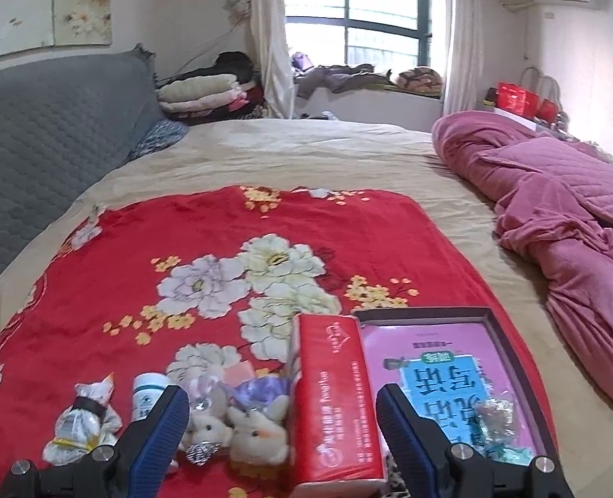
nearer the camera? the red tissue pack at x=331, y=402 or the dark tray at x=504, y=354 the red tissue pack
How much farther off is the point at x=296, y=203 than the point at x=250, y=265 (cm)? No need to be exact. 18cm
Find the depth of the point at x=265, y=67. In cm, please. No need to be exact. 222cm
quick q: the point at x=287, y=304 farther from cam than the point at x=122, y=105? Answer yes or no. no
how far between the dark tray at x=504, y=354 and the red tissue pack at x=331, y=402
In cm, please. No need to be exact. 29cm
